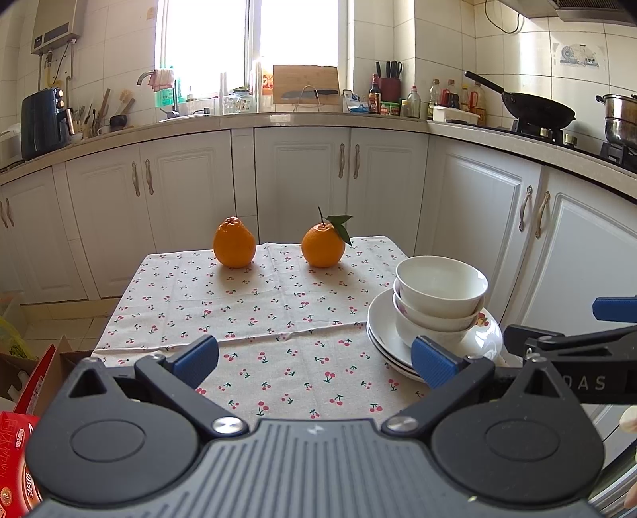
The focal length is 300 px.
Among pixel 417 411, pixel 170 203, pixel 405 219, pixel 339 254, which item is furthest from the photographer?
pixel 405 219

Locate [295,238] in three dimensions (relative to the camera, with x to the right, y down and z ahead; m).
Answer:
(-0.086, -0.125, 1.287)

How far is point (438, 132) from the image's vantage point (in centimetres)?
104.1

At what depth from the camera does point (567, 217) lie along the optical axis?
1.896 ft

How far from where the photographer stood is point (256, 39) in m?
1.290

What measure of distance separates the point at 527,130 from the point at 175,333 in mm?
1199

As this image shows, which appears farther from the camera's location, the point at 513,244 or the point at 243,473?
the point at 513,244

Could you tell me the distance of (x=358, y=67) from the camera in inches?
55.18

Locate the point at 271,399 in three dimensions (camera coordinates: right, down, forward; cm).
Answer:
(-4.8, 14.5, 30.2)

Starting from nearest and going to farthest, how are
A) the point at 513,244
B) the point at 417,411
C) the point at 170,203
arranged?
1. the point at 417,411
2. the point at 513,244
3. the point at 170,203

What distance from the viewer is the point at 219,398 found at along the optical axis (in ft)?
0.972

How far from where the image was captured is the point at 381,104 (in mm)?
1399

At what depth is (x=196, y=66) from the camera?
1.283m

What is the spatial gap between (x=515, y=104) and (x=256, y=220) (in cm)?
113.6

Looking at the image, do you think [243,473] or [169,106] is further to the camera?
[169,106]

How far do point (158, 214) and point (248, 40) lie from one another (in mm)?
1119

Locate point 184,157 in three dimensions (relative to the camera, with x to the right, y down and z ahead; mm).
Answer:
(-502, -424, 1009)

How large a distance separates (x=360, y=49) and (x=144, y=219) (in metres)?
1.460

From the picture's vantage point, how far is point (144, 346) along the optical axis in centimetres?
35.5

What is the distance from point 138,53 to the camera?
1.074m

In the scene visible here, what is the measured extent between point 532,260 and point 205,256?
2.967ft

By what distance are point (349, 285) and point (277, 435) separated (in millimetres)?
466

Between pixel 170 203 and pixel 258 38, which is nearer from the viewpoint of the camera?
pixel 170 203
